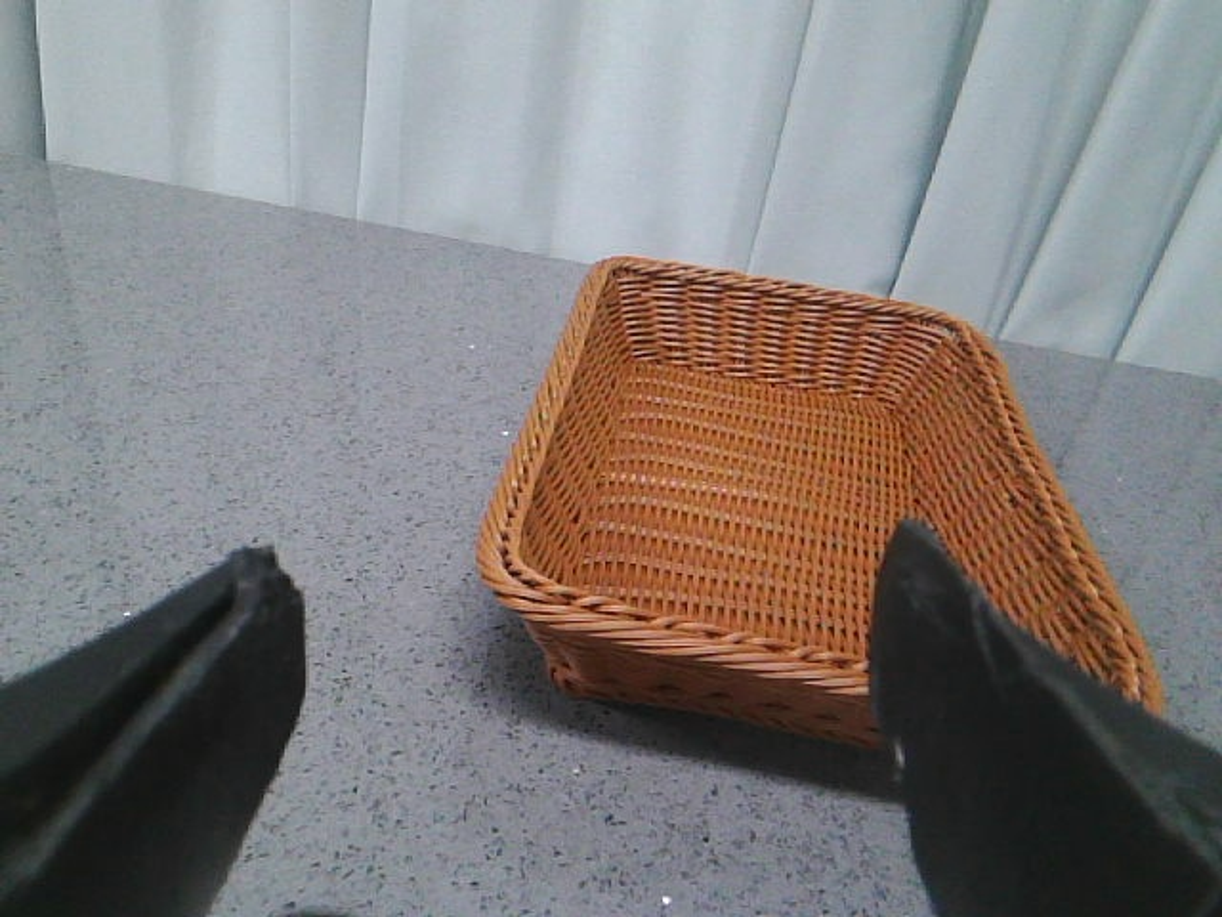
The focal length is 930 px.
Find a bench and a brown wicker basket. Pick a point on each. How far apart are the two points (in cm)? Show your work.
Bench: at (230, 440), depth ≈ 47.4 cm
Brown wicker basket: at (800, 480), depth ≈ 50.5 cm
Gap in the image plane ≈ 29.5 cm
Depth gap = 50.5 - 47.4 = 3.1 cm
Straight-line distance = √(gap in the image plane² + depth gap²) = √(29.5² + 3.1²) = 29.7 cm
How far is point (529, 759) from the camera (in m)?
0.336
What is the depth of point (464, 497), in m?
0.463
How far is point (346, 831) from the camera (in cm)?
30.2
